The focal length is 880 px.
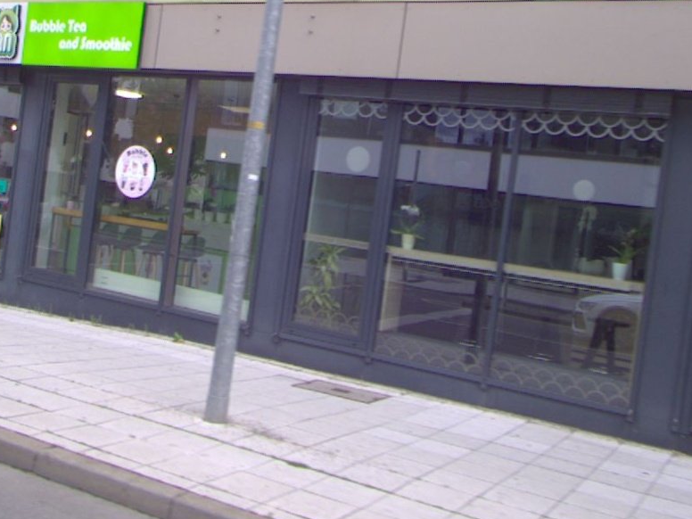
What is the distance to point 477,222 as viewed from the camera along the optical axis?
534 inches

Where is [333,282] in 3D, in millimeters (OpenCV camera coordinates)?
(-157, 236, 9608)

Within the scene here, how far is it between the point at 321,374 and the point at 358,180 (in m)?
2.98

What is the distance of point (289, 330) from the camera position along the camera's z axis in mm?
9432

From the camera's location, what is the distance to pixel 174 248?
10187mm

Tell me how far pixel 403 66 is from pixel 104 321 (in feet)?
15.7

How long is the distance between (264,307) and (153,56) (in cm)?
316

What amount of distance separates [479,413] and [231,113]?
7.45m

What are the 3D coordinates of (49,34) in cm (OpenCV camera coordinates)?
(-375, -274, 1074)

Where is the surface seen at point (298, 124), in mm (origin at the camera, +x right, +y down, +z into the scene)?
(-526, -1411, 9475)

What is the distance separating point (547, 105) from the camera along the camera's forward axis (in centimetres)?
816

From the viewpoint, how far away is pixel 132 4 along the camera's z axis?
1013 centimetres

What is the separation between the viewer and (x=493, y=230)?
1363cm

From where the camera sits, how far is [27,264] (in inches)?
443

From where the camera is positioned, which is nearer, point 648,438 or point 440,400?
point 648,438

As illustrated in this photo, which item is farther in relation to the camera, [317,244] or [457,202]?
[457,202]

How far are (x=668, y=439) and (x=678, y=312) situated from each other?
1.03 metres

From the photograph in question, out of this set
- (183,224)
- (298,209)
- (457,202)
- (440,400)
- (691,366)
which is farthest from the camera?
(457,202)

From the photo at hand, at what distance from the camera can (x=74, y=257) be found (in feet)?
43.3

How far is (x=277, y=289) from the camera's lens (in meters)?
9.55

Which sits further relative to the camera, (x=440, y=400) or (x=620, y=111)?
(x=440, y=400)

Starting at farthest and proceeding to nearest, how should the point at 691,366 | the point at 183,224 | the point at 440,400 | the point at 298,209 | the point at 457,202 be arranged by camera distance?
the point at 457,202, the point at 183,224, the point at 298,209, the point at 440,400, the point at 691,366

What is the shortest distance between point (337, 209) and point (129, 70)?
2.97m
